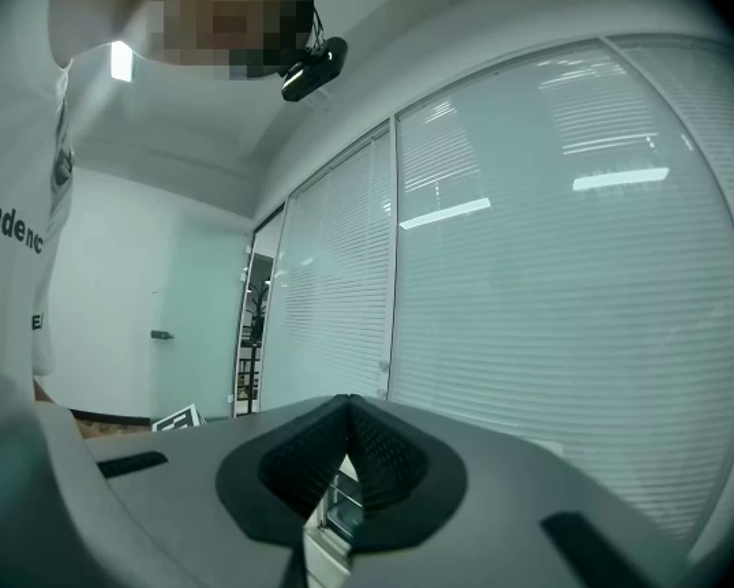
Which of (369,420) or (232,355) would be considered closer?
(369,420)

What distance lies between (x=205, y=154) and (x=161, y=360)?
2.366 m

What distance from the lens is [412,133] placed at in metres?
0.792

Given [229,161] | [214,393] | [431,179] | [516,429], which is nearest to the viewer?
[516,429]

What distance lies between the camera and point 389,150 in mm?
880

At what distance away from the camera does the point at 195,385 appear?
151.1cm

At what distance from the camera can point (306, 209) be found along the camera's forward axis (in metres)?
1.317

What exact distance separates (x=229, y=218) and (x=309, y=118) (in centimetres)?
140.9

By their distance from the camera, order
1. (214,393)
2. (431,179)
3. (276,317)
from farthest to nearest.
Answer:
(214,393) → (276,317) → (431,179)

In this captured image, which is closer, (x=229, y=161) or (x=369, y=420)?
(x=369, y=420)

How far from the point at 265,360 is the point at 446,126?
5.546 ft

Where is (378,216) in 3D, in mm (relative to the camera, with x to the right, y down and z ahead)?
(52, -331, 852)

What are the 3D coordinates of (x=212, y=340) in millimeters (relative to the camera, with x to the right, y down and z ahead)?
(-1557, 468, 1721)

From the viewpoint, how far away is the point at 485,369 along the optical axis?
0.485 m

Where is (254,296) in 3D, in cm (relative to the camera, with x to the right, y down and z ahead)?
(-128.8, 2.7, 215.7)

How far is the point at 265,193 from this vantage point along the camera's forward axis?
79.89 inches

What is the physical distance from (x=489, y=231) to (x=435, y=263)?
0.185 metres

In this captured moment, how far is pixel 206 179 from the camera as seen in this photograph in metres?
1.795

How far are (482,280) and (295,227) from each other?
1260 millimetres

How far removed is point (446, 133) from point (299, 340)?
47.20 inches

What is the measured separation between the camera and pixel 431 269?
0.645m

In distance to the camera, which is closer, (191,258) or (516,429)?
(516,429)

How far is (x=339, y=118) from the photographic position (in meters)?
1.270
